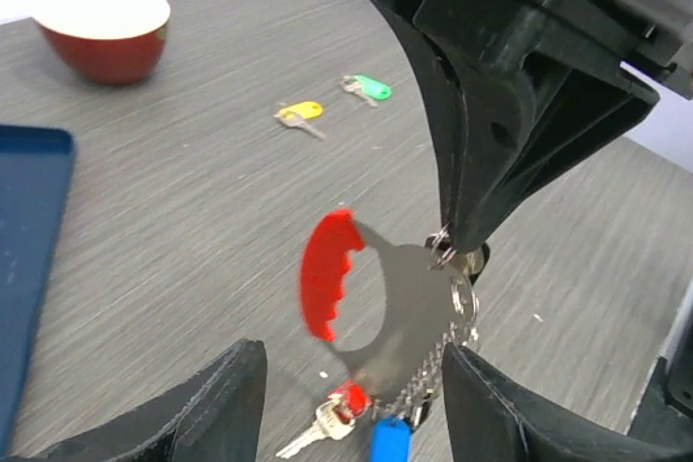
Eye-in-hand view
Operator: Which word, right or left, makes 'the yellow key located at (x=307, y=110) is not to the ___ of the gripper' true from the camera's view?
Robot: Right
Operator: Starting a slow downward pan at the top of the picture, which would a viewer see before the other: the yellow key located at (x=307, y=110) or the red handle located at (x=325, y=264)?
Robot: The yellow key
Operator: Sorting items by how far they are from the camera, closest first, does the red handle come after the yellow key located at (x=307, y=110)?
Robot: No
